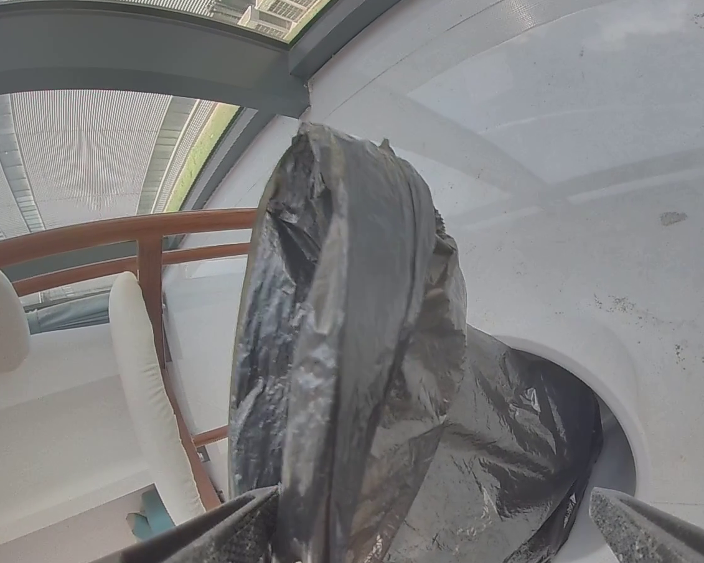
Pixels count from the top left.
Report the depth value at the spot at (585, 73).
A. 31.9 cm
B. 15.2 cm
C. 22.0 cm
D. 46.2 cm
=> A.
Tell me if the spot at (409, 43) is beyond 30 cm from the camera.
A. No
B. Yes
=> B.
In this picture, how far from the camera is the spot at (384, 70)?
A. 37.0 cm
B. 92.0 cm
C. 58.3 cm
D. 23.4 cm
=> C.
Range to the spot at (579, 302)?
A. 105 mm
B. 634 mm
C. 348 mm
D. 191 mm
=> C.
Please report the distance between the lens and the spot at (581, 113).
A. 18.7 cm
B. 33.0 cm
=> B.
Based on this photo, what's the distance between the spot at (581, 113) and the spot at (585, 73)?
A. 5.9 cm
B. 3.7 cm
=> A.
